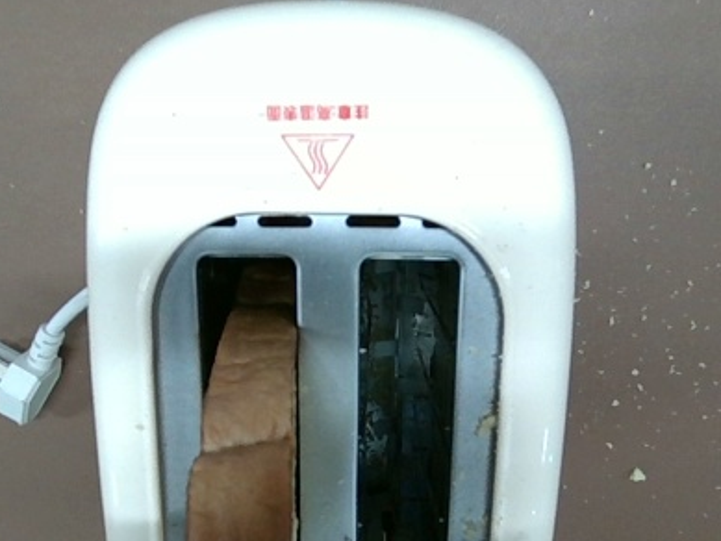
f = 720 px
Quick one: how much further out is the spot at 160,338 than the spot at 241,477 in cm? Answer: 5.4 cm.
Roughly how much farther back than the spot at 349,99 is the spot at 416,477 in cm? Answer: 2.9 cm.
Tell me the distance between the camera and the spot at 6,110. In cm, please. Answer: 33.2 cm.
